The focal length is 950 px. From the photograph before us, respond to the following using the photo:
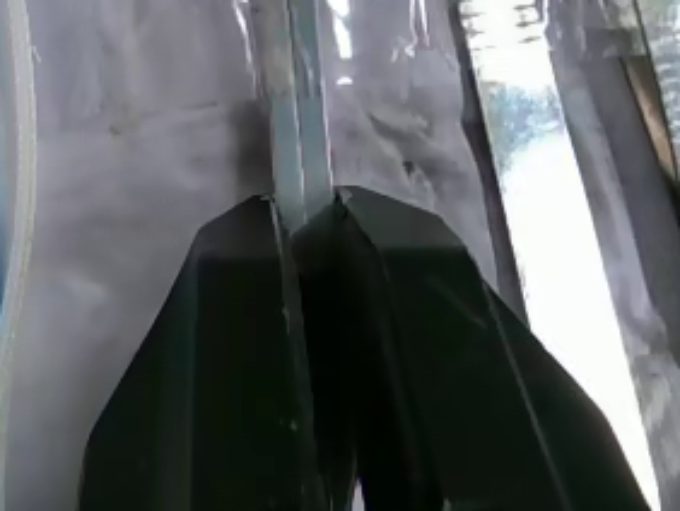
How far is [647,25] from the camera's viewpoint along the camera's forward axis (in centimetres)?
11.8

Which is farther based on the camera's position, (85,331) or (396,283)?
(85,331)

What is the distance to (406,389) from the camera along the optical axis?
2.65 inches

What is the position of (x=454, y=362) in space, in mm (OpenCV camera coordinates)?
(8, 7, 69)

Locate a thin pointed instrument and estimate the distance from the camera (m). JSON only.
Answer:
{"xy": [278, 6], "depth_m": 0.112}

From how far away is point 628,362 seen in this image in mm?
117

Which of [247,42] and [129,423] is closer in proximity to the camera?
[129,423]

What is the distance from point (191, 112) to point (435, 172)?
0.030 meters

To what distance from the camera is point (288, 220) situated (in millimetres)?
109

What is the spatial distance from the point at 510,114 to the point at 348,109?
0.019 metres

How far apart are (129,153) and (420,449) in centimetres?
6.2

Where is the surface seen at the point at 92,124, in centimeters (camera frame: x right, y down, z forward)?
(-3.0, -1.6, 11.2)

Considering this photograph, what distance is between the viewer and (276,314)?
0.236 ft

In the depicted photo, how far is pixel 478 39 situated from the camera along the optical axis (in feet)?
0.378

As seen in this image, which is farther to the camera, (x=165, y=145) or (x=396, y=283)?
(x=165, y=145)

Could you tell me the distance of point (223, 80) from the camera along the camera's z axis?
0.112m

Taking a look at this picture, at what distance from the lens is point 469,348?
0.230ft
